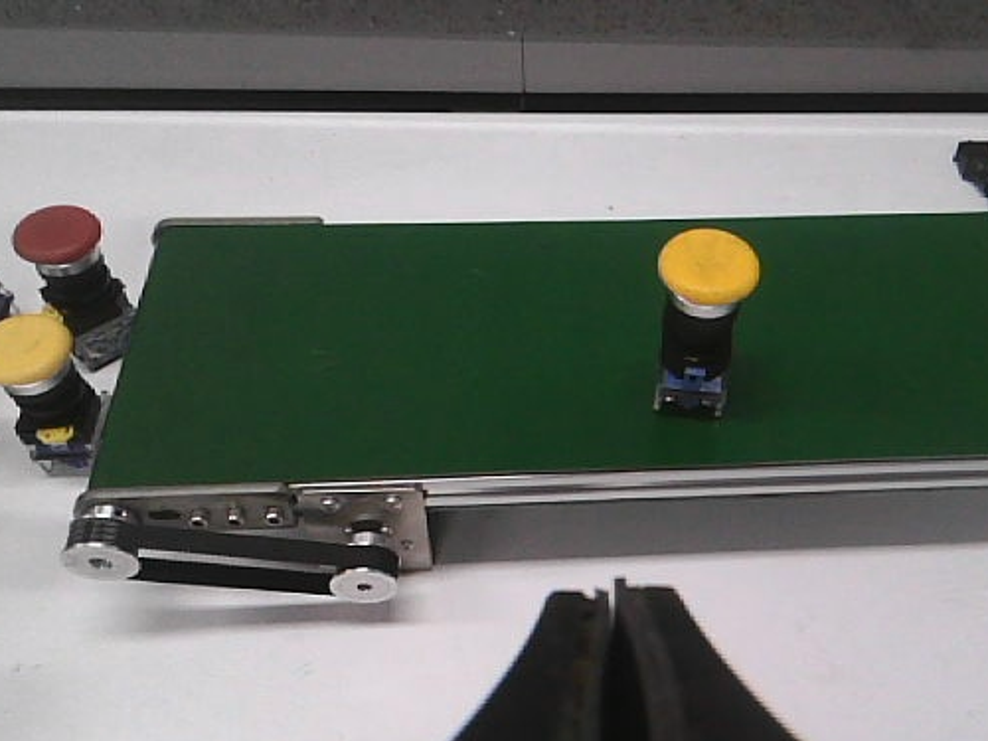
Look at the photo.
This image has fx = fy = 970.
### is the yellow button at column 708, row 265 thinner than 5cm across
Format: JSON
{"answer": true}

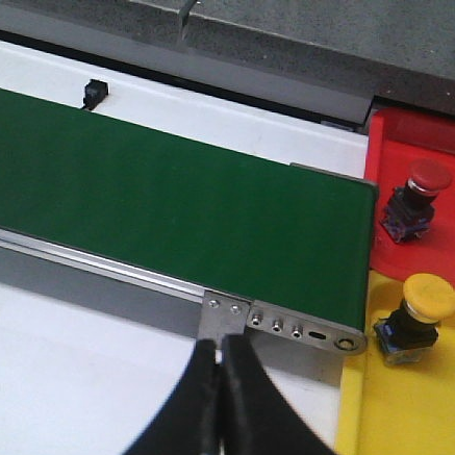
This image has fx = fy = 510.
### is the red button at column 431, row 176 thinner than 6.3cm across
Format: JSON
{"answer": true}

